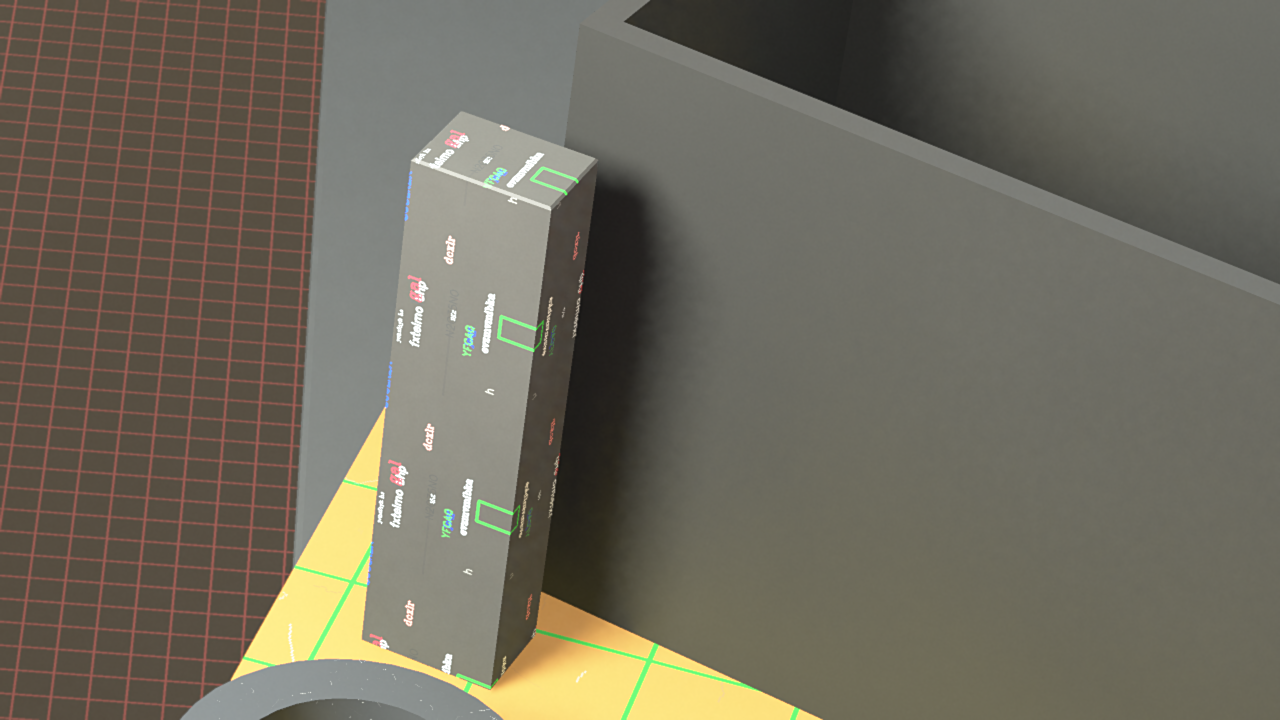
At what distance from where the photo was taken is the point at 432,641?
4.752 ft

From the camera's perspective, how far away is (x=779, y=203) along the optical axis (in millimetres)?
1366

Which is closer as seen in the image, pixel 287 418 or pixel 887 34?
pixel 887 34

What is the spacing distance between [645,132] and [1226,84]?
227 mm

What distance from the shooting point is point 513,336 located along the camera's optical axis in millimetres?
1370

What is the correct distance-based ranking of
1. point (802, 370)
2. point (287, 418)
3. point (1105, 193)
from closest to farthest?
point (802, 370) < point (1105, 193) < point (287, 418)

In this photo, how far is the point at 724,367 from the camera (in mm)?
1408

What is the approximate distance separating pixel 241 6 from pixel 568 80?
69.19 inches

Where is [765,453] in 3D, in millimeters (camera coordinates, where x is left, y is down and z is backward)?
(-40, 30, -1416)

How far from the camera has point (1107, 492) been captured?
4.442 ft

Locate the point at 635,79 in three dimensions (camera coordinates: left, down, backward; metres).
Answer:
(0.001, -0.087, -1.372)

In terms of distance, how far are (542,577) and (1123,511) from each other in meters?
0.21

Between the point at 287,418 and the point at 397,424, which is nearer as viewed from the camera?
the point at 397,424

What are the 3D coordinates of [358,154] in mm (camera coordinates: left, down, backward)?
(108, -79, -1701)

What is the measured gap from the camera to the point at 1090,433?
134.7 cm

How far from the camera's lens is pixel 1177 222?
152.8 cm

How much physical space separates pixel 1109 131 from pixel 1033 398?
200 millimetres

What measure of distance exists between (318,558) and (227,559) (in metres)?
1.44

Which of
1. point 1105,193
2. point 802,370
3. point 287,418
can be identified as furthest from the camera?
point 287,418

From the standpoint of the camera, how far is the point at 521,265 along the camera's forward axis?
1.35 metres

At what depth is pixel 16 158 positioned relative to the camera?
3.28 meters

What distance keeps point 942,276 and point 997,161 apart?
214 mm

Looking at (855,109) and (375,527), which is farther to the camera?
(855,109)
